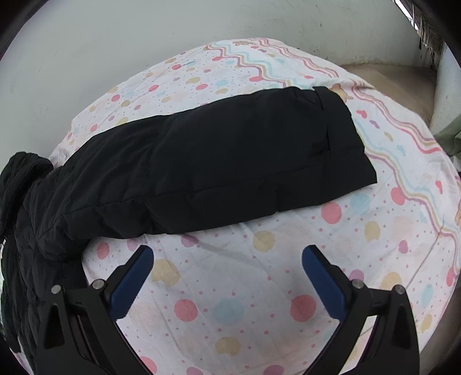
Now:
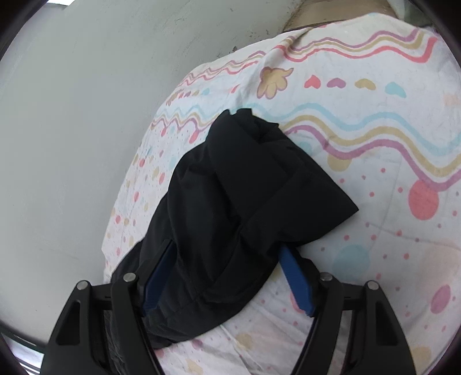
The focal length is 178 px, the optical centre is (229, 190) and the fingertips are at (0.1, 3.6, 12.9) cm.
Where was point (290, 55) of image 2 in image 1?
[354, 91]
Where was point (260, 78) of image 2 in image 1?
[332, 86]
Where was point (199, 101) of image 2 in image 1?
[272, 62]
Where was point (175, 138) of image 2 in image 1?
[231, 69]
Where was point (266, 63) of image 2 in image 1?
[340, 82]
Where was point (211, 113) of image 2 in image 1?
[279, 76]
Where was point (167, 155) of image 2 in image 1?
[215, 75]
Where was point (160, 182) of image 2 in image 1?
[198, 89]
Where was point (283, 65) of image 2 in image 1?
[347, 91]
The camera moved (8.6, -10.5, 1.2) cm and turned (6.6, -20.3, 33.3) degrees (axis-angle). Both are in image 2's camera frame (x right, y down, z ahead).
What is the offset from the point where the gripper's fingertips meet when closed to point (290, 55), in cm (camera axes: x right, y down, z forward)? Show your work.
Match in image 1: (354, 91)
Lens distortion: too large to triangulate
Depth ~ 16.6 cm
Right of the camera ~ 7.8 cm
Down from the camera ~ -17.0 cm
From the fingertips = (right, down, depth) - fingertips = (7.8, -17.0, 16.6) - (0.1, 3.6, 12.9) = (7.7, -20.6, 3.7) cm
Between the fingers? no
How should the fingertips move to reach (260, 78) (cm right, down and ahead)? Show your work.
Match in image 1: (332, 86)
Lens distortion: too large to triangulate
Depth ~ 18.5 cm
Right of the camera ~ 3.9 cm
Down from the camera ~ -13.8 cm
From the fingertips = (right, down, depth) - fingertips = (3.9, -13.8, 18.5) - (0.1, 3.6, 12.9) = (3.8, -17.4, 5.6) cm
Between the fingers? no
